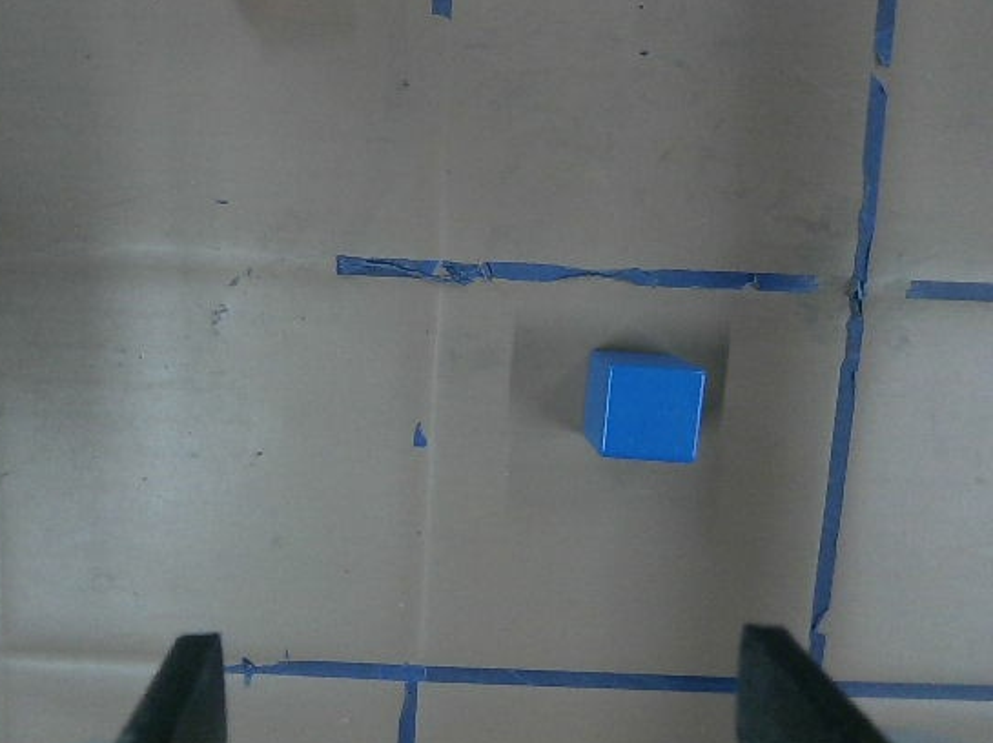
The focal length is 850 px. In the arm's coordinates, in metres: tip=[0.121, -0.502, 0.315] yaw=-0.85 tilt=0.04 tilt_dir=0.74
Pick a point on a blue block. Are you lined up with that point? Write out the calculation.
Blue block: pixel (642, 403)
Spot straight below the gripper: (437, 406)
Gap right in the picture ≈ 0.102 m
Gap up in the picture ≈ 0.007 m
Picture right, in the arm's axes = (cos(yaw), sin(yaw)) = (cos(-0.85), sin(-0.85)) = (0.660, -0.751)
Picture up, in the arm's axes = (-sin(yaw), cos(yaw)) = (0.751, 0.660)
Move = gap right × picture right + gap up × picture up = 0.102 × (0.660, -0.751) + 0.007 × (0.751, 0.660) = (0.073, -0.072) m
Target = tip + move = (0.121, -0.502) + (0.073, -0.072) = (0.194, -0.574) m
Length of the move = √(0.073² + (-0.072)²) = 0.103 m
Lined up (within 0.02 m)? 0.103 ≥ 0.02, so no
